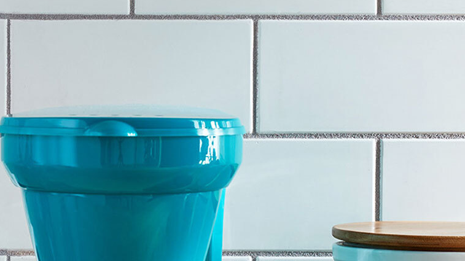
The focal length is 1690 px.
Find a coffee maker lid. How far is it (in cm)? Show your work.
Position in the image: (122, 123)
Edges: (2, 123), (242, 125)
Size in the image = √((242 - 2)² + (125 - 123)²) = 240 px
Real size ≈ 13.2 cm
Depth = focal length × real size / size in the image = 1690 × 13.2 / 240 = 93.0 cm
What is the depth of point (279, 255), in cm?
111.5
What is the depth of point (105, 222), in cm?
94.1
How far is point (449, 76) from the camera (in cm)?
110.3
